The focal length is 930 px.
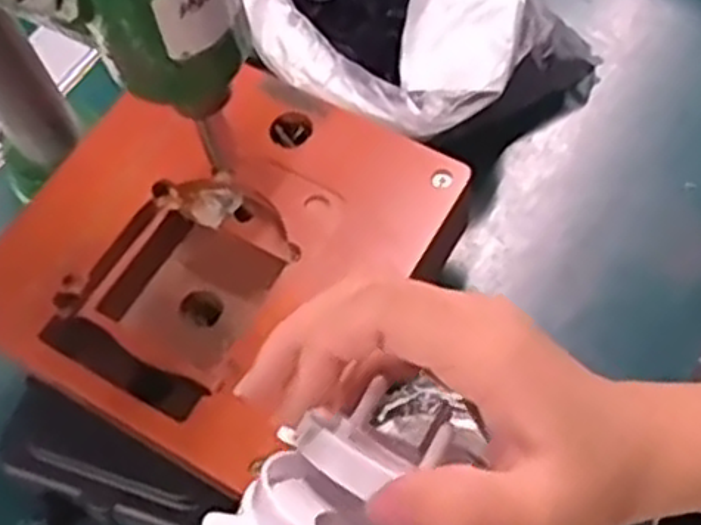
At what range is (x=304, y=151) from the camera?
0.384 metres

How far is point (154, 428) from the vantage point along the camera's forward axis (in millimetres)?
340

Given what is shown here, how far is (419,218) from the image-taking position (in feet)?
1.198

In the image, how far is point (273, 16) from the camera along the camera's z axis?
0.410 metres

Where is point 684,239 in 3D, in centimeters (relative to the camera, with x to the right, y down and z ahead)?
(15.6, -1.1, 42.3)

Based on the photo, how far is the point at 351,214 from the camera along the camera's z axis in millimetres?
370

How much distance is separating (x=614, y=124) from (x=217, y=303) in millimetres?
217

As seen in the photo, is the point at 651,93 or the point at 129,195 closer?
the point at 129,195

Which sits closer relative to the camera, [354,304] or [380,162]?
[354,304]

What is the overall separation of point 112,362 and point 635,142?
26.5cm

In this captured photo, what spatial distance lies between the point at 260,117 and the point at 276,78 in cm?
2.1

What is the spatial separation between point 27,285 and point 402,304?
0.174 m

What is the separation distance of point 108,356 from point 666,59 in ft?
1.016

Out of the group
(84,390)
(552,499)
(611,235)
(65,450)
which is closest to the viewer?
(552,499)

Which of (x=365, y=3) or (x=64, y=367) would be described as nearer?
(x=64, y=367)

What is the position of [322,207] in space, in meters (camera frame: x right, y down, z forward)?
(-0.011, -0.023, 0.372)

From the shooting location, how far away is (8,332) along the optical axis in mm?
362

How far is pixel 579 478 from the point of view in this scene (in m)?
0.262

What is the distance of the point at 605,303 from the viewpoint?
412mm

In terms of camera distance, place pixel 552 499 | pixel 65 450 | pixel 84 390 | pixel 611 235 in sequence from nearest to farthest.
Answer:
1. pixel 552 499
2. pixel 84 390
3. pixel 65 450
4. pixel 611 235

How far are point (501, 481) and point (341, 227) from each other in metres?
0.144

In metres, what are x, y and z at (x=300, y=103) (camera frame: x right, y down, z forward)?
(-0.021, -0.068, 0.393)

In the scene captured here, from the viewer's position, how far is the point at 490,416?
26.2cm
